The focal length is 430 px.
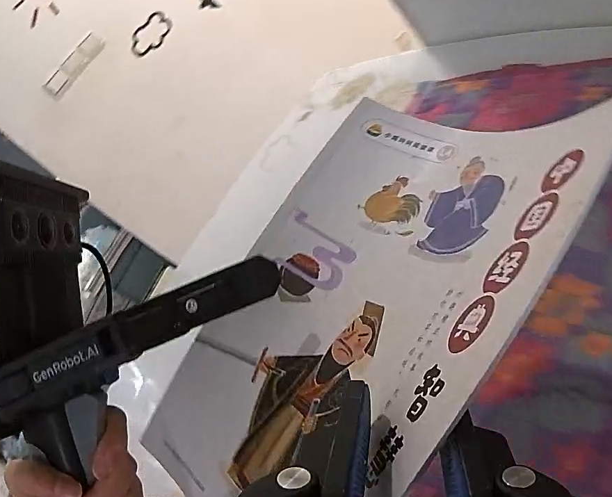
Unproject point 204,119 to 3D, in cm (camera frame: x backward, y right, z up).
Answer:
(-156.8, -40.4, 49.3)

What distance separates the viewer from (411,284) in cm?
14.1

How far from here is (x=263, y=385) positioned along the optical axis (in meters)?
0.179

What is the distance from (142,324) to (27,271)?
0.082 meters

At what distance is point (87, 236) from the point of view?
5.500ft

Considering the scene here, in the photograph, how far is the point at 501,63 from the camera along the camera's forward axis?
43.9cm

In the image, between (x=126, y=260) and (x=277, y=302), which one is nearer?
(x=277, y=302)

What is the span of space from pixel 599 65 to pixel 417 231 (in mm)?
342

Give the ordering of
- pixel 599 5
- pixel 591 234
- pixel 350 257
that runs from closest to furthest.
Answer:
pixel 350 257 < pixel 591 234 < pixel 599 5

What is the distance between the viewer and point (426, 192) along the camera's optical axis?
15.6 cm

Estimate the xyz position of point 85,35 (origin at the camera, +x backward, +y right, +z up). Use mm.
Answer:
(-1274, -837, 771)

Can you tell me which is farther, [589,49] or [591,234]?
[589,49]

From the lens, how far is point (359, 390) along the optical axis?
0.363 feet

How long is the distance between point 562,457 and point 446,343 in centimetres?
13.9

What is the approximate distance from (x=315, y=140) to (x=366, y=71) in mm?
172

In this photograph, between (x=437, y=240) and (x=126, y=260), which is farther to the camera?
(x=126, y=260)

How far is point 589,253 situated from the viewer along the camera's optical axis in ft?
0.748

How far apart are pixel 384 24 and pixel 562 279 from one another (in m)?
2.012

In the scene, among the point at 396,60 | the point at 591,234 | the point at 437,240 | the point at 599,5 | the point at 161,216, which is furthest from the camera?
the point at 161,216

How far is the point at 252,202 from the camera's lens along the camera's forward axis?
66.4cm

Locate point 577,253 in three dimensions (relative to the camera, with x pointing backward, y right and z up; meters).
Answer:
(-0.235, 0.172, 0.000)

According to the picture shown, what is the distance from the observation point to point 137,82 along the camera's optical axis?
1.426m

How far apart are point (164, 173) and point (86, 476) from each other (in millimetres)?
1485
